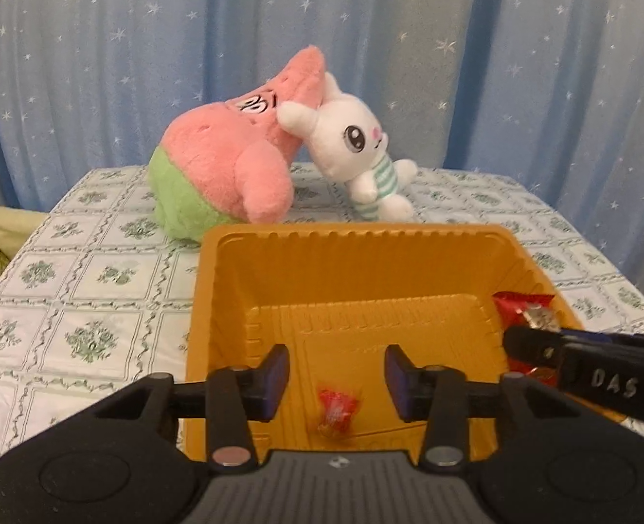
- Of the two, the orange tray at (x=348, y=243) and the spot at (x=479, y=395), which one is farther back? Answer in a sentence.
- As for the orange tray at (x=348, y=243) and the spot at (x=479, y=395), the farther away is the orange tray at (x=348, y=243).
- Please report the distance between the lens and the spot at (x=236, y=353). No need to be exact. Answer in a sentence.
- The scene depth at the spot at (x=236, y=353) is 9 inches.
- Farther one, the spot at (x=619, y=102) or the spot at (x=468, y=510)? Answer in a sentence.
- Comparing the spot at (x=619, y=102) with the spot at (x=468, y=510), the object at greater depth is the spot at (x=619, y=102).
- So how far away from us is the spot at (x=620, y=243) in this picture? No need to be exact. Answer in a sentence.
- From where the picture was taken, the spot at (x=620, y=243) is about 27 inches away.
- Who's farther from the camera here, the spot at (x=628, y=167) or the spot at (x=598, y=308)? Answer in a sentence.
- As for the spot at (x=628, y=167) and the spot at (x=598, y=308), the farther away is the spot at (x=628, y=167).
